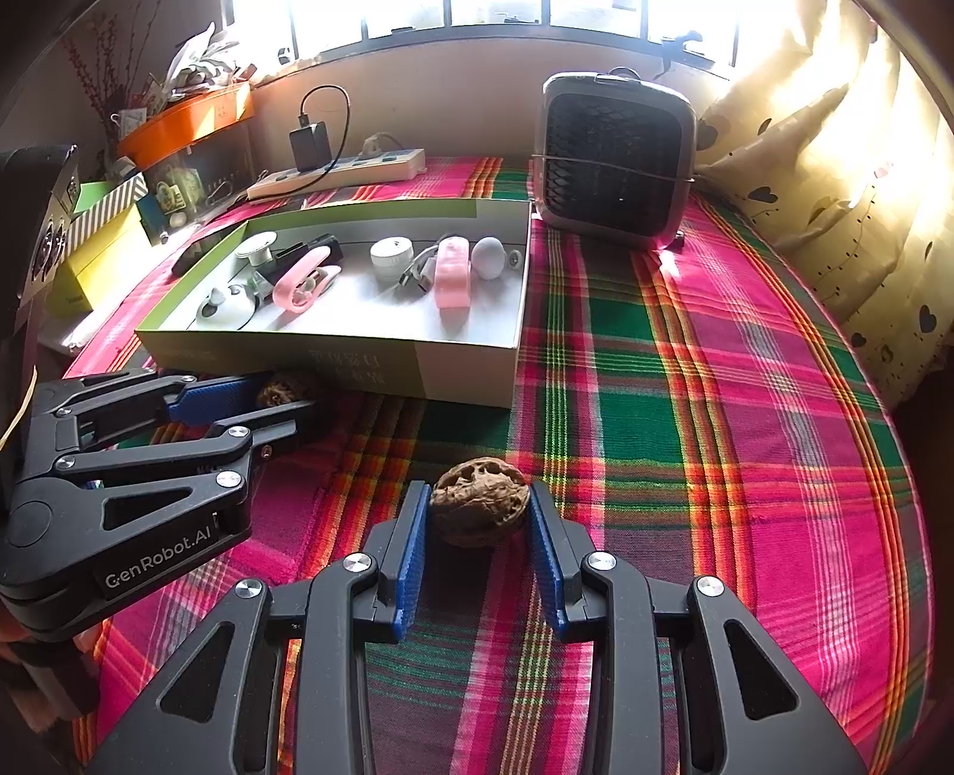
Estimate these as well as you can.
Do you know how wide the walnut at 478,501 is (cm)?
Approx. 2.9 cm.
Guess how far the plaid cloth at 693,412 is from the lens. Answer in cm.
Approx. 15.0 cm.
